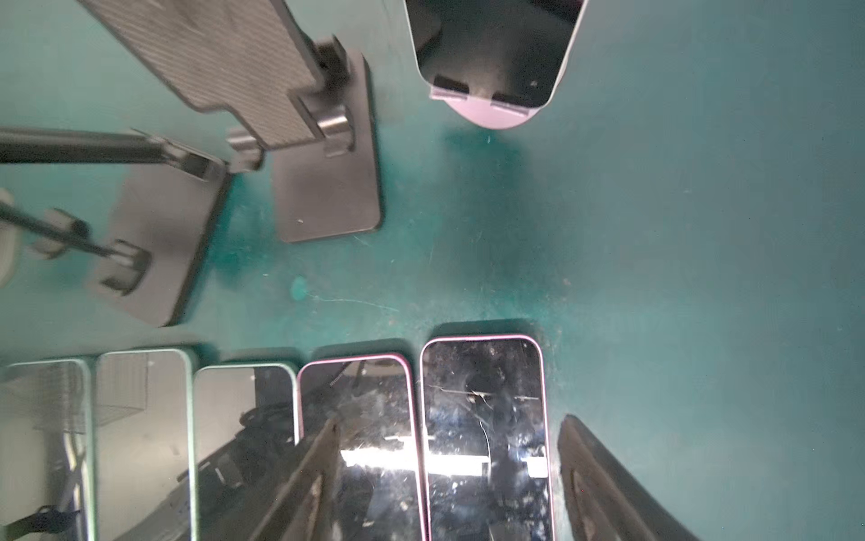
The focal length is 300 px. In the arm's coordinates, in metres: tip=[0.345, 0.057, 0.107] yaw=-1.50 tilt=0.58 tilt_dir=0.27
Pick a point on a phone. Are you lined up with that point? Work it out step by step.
Phone: at (484, 436)
Going straight down, the gripper lands at: (464, 367)
Offset right in the picture ≈ 0.011 m
Offset up in the picture ≈ -0.039 m
Picture right, in the arm's axes = (cos(yaw), sin(yaw)) = (cos(-1.50), sin(-1.50)) = (0.071, -0.997)
Picture up, in the arm's axes = (-sin(yaw), cos(yaw)) = (0.997, 0.071)
Move = offset right × picture right + offset up × picture up = 0.011 × (0.071, -0.997) + (-0.039) × (0.997, 0.071) = (-0.038, -0.014) m
Target = tip + move = (0.345, 0.057) + (-0.038, -0.014) = (0.307, 0.043) m
Distance to move = √((-0.038)² + (-0.014)²) = 0.040 m
Lined up (within 0.02 m)? 0.040 ≥ 0.02, so no
